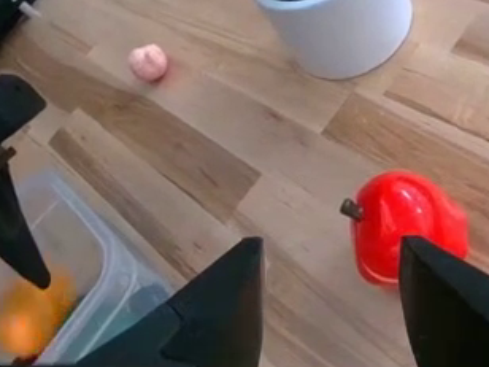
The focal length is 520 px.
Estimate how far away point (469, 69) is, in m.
0.328
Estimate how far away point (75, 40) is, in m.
0.554
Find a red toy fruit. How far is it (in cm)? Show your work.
Pixel: (400, 208)
Edges: (353, 242), (455, 203)
Size in pixels = √((455 - 353)² + (242 - 203)²) = 109 px
Physical size ≈ 5.5 cm
Distance = focal length · physical size / size in pixels = 520 · 5.5 / 109 = 26.2 cm
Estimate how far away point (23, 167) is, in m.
0.489
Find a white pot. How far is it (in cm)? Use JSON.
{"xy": [345, 27], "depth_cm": 32.2}
